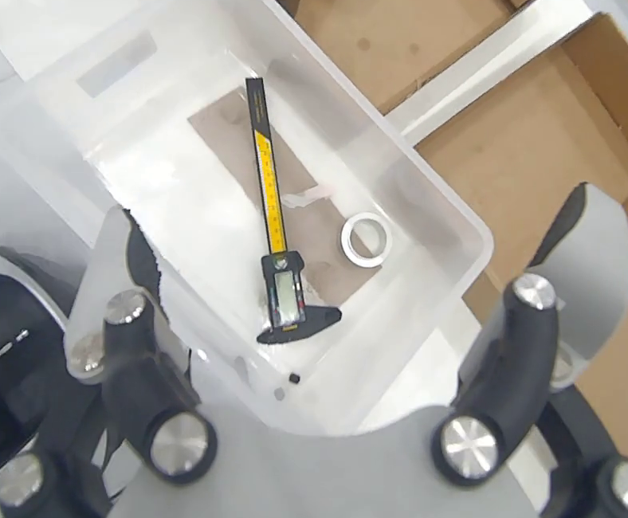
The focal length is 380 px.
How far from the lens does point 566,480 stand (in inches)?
3.10

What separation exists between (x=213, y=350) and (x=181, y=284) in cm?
9.9

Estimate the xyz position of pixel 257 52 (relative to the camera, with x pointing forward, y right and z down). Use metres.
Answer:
(0.321, -0.051, -0.185)

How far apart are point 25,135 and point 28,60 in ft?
0.39

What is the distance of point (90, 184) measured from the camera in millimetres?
307

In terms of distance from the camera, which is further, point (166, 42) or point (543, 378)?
point (166, 42)

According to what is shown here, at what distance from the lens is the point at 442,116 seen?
0.38 meters

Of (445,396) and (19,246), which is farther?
(19,246)

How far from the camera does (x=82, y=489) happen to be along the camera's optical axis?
0.254 feet

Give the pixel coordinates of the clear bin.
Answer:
(62, 103)

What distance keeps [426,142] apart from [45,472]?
0.38 metres

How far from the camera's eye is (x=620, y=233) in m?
0.08

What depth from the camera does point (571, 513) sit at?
0.231 ft

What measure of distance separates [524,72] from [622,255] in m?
0.43

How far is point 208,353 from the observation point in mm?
241

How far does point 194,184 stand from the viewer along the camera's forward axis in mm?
326

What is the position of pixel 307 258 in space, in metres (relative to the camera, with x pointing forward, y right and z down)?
(0.346, -0.005, -0.001)

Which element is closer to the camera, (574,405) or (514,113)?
(574,405)
